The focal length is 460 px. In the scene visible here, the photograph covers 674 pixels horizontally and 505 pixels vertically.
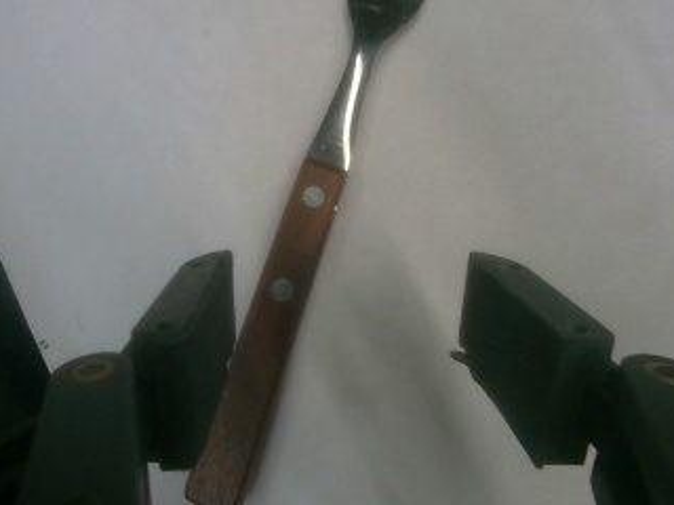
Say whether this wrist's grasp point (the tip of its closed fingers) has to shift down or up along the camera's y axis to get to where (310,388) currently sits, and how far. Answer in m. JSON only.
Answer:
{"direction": "down", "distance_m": 0.030}

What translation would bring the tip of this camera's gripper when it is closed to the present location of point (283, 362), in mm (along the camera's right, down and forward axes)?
(-17, 23, 17)

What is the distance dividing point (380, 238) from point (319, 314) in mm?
28

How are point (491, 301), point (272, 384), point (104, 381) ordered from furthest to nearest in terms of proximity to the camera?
1. point (272, 384)
2. point (491, 301)
3. point (104, 381)

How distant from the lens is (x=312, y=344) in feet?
0.431

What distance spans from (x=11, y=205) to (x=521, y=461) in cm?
16.8

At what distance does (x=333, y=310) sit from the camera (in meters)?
0.132

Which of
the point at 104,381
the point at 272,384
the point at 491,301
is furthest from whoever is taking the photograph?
the point at 272,384

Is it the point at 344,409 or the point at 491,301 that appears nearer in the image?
the point at 491,301

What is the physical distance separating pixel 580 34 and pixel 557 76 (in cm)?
1.5

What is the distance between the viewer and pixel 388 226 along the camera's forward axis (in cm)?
13.5

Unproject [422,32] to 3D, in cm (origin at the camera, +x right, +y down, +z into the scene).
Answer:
(2.6, -6.6, 14.0)

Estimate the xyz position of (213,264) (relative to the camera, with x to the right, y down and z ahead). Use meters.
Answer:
(-0.025, 0.002, 0.090)

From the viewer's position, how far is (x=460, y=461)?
12.9 cm

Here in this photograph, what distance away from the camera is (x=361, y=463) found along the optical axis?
12.9 cm

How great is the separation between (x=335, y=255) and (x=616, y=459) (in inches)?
3.27

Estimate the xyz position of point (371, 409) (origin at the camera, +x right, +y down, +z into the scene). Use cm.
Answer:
(1.0, 4.5, 13.0)

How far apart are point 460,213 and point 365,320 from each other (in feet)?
0.136

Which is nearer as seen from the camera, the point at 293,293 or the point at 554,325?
the point at 554,325

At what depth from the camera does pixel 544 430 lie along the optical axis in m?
0.075

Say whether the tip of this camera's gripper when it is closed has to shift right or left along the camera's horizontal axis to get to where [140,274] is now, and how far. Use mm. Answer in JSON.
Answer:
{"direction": "left", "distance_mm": 60}

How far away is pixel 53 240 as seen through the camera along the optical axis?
5.22 inches

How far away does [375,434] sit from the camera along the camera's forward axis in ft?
0.425

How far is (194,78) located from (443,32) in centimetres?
7.7

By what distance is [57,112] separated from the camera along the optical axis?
13.6 cm

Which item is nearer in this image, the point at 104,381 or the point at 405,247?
the point at 104,381

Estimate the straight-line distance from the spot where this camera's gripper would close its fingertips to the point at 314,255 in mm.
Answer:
21
